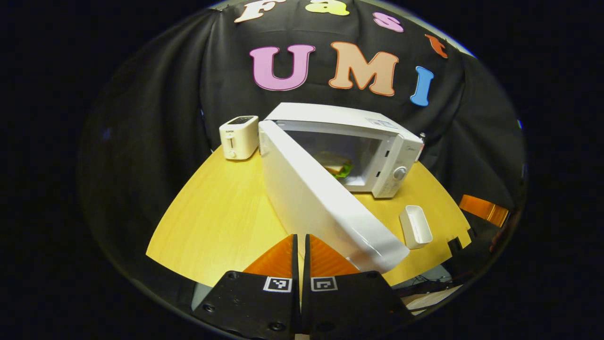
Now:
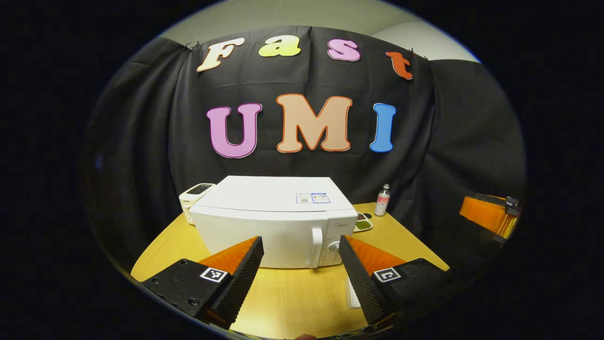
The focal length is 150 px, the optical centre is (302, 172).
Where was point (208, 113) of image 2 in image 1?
[252, 52]
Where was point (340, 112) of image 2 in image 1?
[388, 64]
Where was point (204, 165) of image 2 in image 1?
[242, 99]
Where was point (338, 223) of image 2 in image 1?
[409, 146]
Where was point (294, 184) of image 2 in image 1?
[357, 113]
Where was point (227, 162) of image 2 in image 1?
[270, 95]
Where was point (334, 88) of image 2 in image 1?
[382, 46]
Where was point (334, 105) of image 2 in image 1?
[383, 58]
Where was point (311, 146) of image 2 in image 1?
[361, 86]
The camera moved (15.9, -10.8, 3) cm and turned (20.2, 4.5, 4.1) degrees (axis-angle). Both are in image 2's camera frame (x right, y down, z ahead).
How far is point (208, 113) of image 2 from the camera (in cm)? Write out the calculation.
In image 1: (252, 52)
Lens distortion: too large to triangulate
Depth by eye ≈ 63.1 cm
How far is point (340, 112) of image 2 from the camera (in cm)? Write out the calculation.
In image 1: (388, 64)
Lens distortion: too large to triangulate
Depth by eye ≈ 63.1 cm
